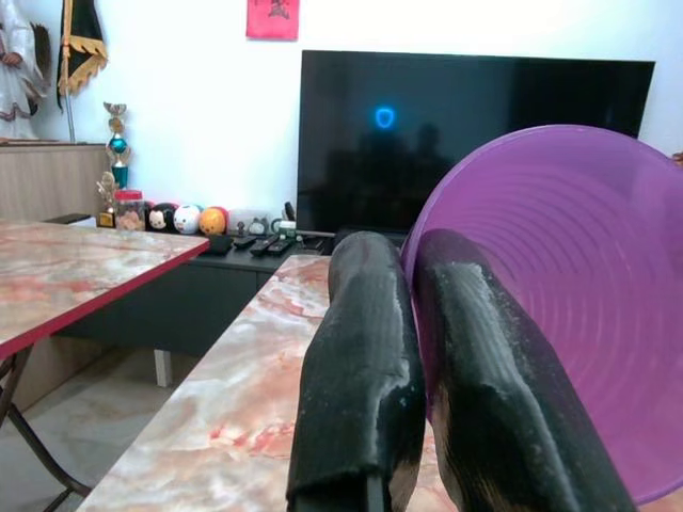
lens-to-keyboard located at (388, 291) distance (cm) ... not in this picture
